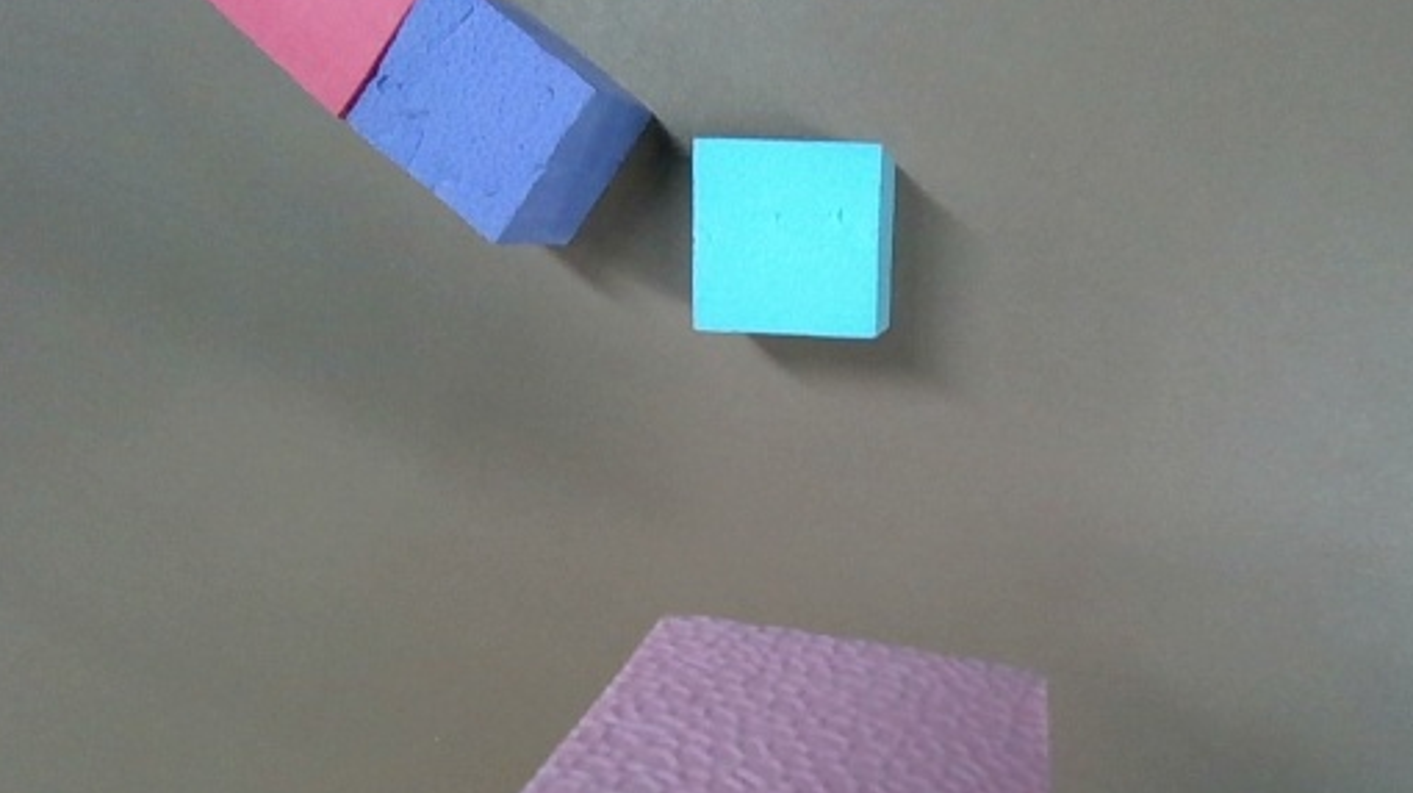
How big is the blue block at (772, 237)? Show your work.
True size ≈ 6.2 cm
Edges: (694, 235), (890, 241)
Size in pixels = √((890 - 694)² + (241 - 235)²) = 196 px
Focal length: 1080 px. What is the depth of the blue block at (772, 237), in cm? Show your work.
Distance = focal length · true size / size in pixels = 1080 · 6.2 / 196 = 34.2 cm
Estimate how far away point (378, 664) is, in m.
0.453
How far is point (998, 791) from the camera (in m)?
0.121
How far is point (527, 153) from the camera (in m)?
0.336
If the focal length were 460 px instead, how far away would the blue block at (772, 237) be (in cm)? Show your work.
Distance = focal length · true size / size in pixels = 460 · 6.2 / 196 = 14.6 cm
